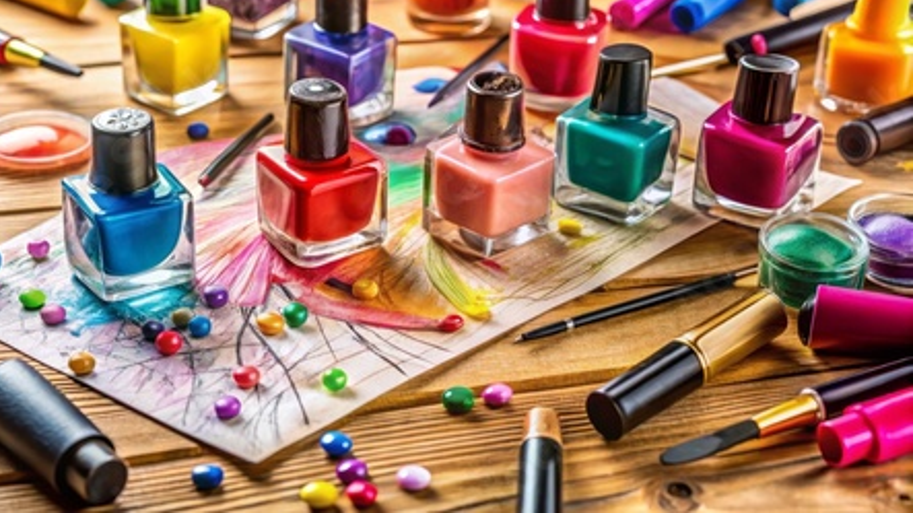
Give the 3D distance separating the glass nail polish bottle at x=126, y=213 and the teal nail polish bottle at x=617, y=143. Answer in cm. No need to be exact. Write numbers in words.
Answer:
Eighteen centimetres.
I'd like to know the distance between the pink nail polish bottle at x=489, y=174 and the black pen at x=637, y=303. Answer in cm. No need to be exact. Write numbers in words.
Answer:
Seven centimetres.
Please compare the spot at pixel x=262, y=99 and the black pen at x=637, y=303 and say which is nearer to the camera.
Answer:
The black pen at x=637, y=303.
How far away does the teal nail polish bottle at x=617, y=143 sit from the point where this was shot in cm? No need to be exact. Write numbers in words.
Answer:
Eighty-five centimetres.
